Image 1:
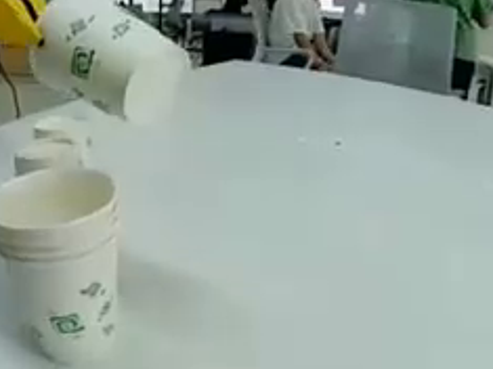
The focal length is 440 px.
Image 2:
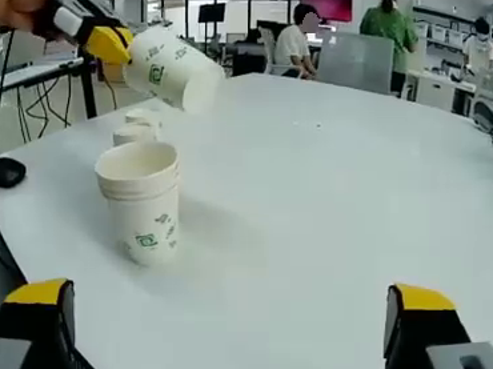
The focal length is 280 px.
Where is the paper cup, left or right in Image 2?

left

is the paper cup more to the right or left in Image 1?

left

